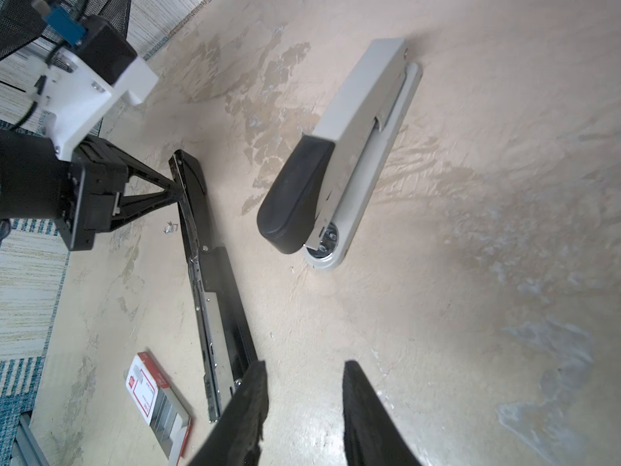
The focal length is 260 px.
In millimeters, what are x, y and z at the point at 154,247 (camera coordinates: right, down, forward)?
(-217, 18, 358)

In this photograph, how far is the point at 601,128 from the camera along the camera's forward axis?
0.130 metres

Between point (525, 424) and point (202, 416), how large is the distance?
0.247m

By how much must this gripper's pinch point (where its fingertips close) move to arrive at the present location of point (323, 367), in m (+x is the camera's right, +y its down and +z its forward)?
(0.013, 0.040, 0.092)

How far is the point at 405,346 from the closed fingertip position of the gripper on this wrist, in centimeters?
9.1

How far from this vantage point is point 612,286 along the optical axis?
11.9 centimetres

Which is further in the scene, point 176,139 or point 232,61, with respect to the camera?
point 176,139

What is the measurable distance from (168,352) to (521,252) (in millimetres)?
334

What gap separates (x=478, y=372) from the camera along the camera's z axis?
13.9 cm

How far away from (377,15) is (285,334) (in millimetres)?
258

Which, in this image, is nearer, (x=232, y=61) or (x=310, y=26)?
(x=310, y=26)

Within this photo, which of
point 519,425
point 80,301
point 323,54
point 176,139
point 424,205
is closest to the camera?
point 519,425

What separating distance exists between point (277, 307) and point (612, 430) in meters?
0.188

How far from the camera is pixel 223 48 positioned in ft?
1.159

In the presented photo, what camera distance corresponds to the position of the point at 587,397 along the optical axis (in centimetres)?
11.7

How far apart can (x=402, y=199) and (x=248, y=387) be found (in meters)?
0.143

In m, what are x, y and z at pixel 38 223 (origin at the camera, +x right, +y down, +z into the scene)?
(-0.622, -0.020, 0.581)

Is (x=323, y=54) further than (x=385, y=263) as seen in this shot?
Yes

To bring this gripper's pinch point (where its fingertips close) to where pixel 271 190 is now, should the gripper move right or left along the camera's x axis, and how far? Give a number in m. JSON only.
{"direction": "left", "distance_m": 0.020}

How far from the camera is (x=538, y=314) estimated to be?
130 millimetres

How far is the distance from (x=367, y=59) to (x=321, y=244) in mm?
119

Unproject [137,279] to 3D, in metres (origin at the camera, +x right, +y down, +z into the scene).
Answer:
(-0.246, 0.062, 0.368)

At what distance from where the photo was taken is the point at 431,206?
0.167 m

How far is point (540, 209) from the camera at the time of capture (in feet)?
0.450

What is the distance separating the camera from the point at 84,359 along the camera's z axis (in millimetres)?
424

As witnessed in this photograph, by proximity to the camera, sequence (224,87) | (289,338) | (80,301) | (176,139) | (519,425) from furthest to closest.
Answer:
(80,301), (176,139), (224,87), (289,338), (519,425)

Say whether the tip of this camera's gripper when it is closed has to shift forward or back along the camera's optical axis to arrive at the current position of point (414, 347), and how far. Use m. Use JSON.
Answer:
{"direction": "forward", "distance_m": 0.063}
